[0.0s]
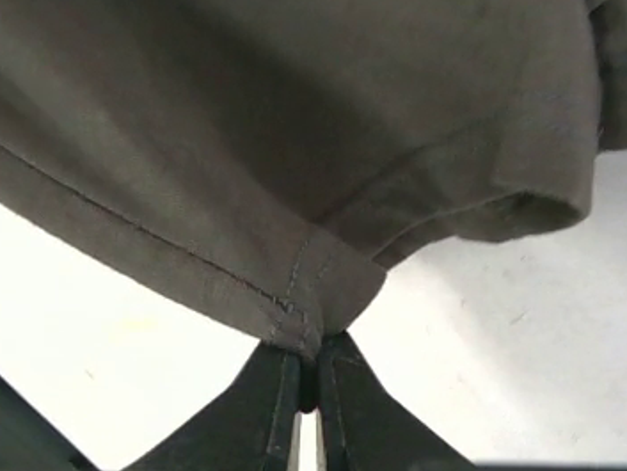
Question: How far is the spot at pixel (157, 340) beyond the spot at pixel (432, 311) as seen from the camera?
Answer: 0.063 meters

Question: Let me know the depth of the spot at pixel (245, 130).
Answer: 0.181 meters

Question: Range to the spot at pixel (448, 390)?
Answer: 0.239 meters

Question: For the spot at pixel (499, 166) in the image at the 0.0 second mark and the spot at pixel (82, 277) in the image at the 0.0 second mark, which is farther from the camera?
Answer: the spot at pixel (82, 277) in the image at the 0.0 second mark

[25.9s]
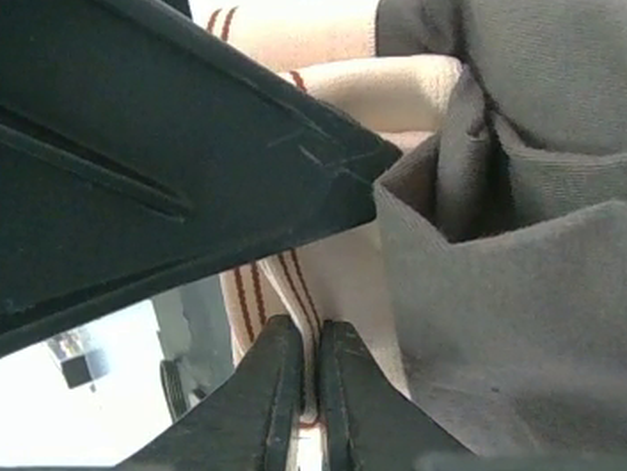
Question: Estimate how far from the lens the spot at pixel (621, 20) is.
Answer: 0.103 meters

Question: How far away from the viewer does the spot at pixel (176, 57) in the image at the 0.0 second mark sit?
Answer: 0.182 meters

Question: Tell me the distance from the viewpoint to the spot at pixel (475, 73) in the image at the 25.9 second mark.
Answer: 0.126 meters

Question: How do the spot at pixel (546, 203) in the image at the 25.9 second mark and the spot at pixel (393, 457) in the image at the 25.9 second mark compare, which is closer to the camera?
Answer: the spot at pixel (393, 457) in the image at the 25.9 second mark

